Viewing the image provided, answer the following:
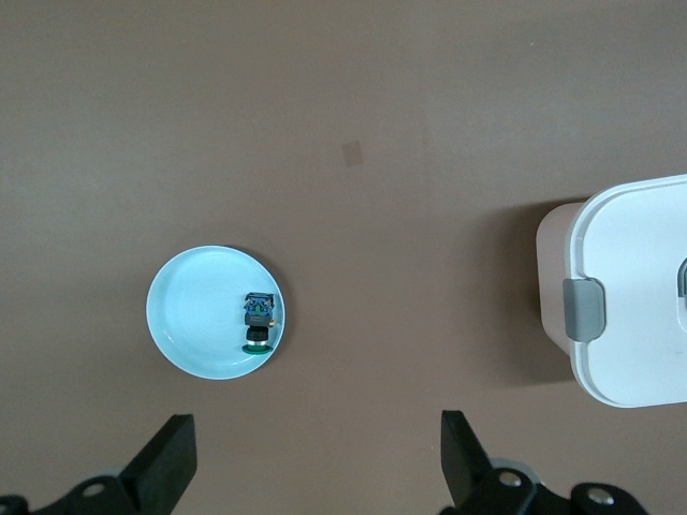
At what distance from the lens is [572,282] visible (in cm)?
41.4

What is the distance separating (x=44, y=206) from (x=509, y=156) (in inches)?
24.22

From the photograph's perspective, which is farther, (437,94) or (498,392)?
(498,392)

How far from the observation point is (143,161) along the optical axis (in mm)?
538

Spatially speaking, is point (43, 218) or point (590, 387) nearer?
point (590, 387)

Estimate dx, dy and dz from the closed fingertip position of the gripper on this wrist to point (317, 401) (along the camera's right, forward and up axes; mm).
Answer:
(-32, 424, -136)

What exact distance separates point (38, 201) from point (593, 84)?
737 millimetres

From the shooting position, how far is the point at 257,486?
60.8 cm

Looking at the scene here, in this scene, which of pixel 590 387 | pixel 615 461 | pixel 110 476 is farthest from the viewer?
pixel 615 461

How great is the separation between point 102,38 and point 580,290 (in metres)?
0.629

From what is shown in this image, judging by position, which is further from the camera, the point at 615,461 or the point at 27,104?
the point at 615,461

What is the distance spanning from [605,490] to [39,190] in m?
0.662

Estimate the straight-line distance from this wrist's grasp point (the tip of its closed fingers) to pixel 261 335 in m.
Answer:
0.396

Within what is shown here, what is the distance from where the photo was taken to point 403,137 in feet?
1.755

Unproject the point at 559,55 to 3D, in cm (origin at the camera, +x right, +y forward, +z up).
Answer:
(26.9, 52.1, 26.2)

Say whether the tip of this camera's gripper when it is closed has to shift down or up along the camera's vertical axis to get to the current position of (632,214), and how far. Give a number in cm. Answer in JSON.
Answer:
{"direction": "up", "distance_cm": 10.9}

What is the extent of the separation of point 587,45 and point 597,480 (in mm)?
604

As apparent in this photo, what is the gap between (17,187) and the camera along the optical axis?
54.3 cm

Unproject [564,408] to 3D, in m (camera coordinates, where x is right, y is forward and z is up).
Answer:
(0.311, 0.591, -0.209)

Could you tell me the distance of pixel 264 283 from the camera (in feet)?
1.830

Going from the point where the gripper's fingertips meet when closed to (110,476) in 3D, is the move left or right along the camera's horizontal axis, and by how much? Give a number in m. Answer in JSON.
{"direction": "left", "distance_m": 0.052}

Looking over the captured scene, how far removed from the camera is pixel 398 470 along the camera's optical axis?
1.982 feet

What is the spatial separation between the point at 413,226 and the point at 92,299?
0.448m

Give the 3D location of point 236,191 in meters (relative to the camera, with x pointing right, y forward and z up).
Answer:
(-0.144, 0.544, 0.092)

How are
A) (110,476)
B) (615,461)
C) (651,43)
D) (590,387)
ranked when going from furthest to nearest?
(615,461) > (651,43) > (590,387) > (110,476)

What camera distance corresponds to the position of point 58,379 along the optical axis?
22.92 inches

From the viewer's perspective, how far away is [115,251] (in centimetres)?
55.5
